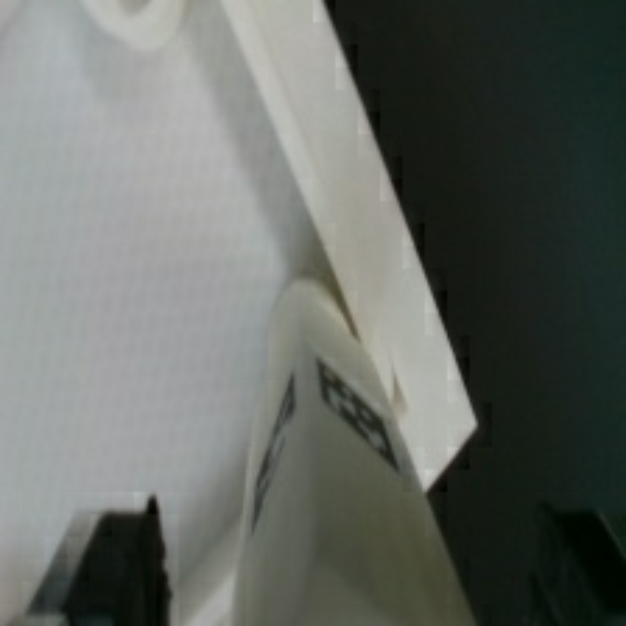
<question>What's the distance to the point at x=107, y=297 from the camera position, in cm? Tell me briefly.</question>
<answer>The camera is separated from the point at x=107, y=297 by 17.8 cm.</answer>
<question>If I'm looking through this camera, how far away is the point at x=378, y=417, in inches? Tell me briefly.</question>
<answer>The point at x=378, y=417 sits 4.5 in from the camera.</answer>
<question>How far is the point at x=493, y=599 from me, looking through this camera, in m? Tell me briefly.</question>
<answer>The depth of the point at x=493, y=599 is 0.215 m.</answer>
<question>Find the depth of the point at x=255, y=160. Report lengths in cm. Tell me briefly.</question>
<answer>In this image, the depth of the point at x=255, y=160 is roughly 17.8 cm.</answer>
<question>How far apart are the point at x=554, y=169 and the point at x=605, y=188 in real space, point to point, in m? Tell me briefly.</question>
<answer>The distance from the point at x=554, y=169 to the point at x=605, y=188 is 0.025 m.</answer>
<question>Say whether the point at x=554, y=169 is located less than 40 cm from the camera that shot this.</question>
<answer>Yep</answer>
